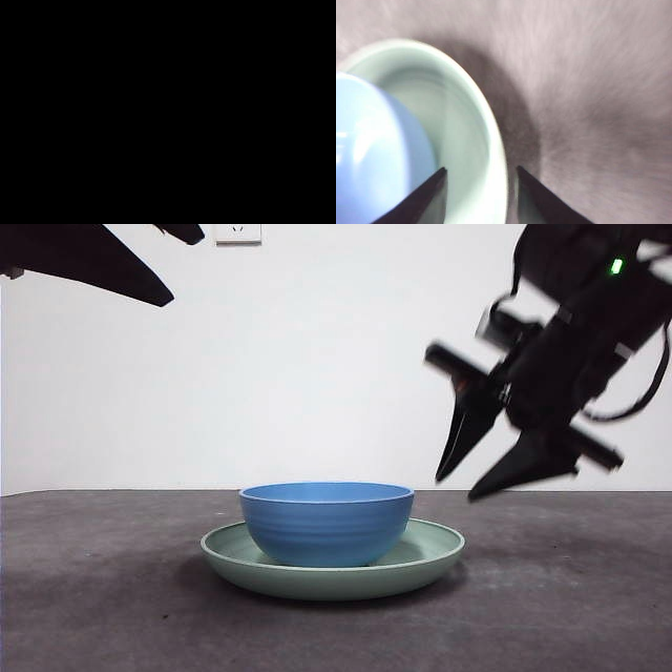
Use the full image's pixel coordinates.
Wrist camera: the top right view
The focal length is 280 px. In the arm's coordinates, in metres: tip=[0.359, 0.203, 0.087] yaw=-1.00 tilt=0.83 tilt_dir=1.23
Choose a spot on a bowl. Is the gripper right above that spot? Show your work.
Bowl: at (345, 159)
Going straight down, the gripper lands at: (532, 178)
Error right in the picture ≈ -0.145 m
Error up in the picture ≈ 0.013 m
Picture right, in the arm's axes = (cos(yaw), sin(yaw)) = (cos(-1.00), sin(-1.00)) = (0.540, -0.841)
Picture up, in the arm's axes = (-sin(yaw), cos(yaw)) = (0.841, 0.540)
Move = error right × picture right + error up × picture up = -0.145 × (0.540, -0.841) + 0.013 × (0.841, 0.540) = (-0.067, 0.129) m
Target = tip + move = (0.359, 0.203) + (-0.067, 0.129) = (0.292, 0.332) m
Distance to move = √((-0.067)² + 0.129²) = 0.145 m
Lined up (within 0.02 m)? 0.145 ≥ 0.02, so no
